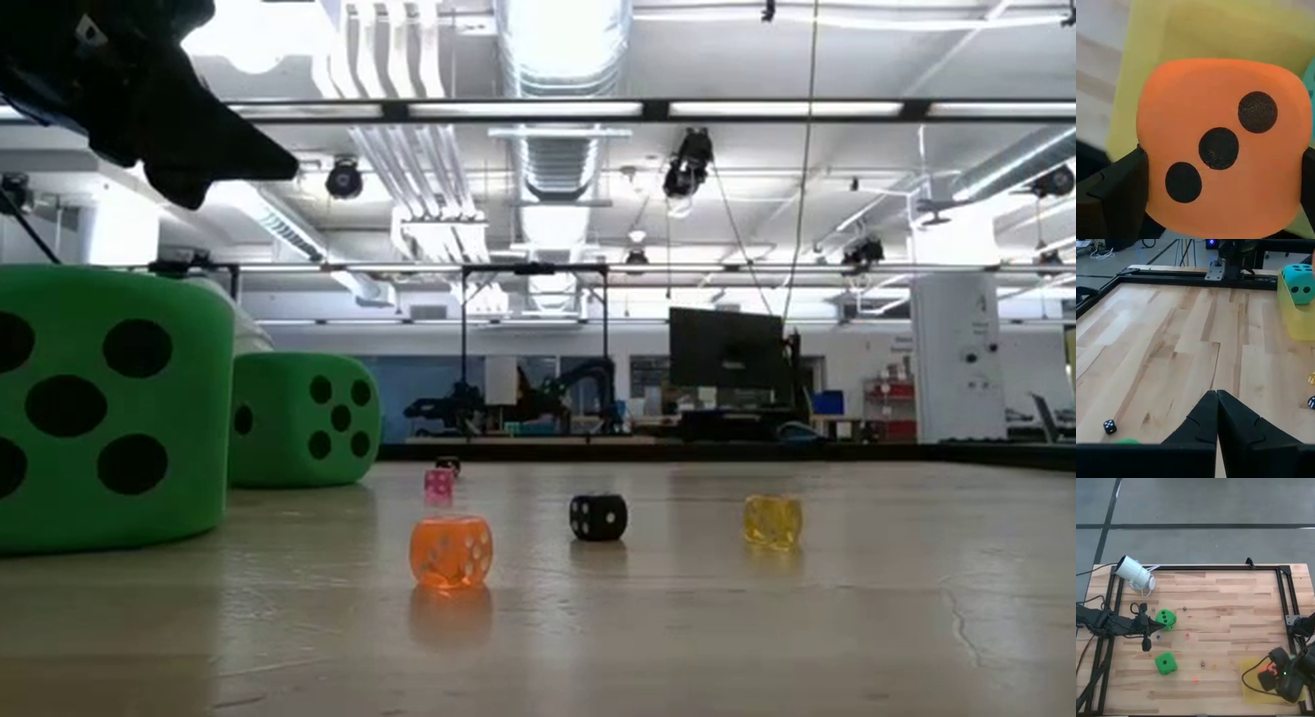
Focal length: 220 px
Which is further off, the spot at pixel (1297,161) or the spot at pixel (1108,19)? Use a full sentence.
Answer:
Of the spot at pixel (1297,161) and the spot at pixel (1108,19), the one farther from the camera is the spot at pixel (1108,19).
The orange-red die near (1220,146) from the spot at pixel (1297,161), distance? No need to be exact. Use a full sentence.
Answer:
As the crow flies, the orange-red die near (1220,146) to the spot at pixel (1297,161) is 34 millimeters.
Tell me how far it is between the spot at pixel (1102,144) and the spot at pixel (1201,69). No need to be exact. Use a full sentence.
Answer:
Measured point to point, the spot at pixel (1102,144) and the spot at pixel (1201,69) are 260 millimeters apart.
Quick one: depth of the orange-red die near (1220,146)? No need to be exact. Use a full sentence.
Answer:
The orange-red die near (1220,146) appears at a camera distance of 90 millimeters.
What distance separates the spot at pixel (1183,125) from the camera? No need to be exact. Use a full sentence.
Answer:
The distance between the lens and the spot at pixel (1183,125) is 90 millimeters.
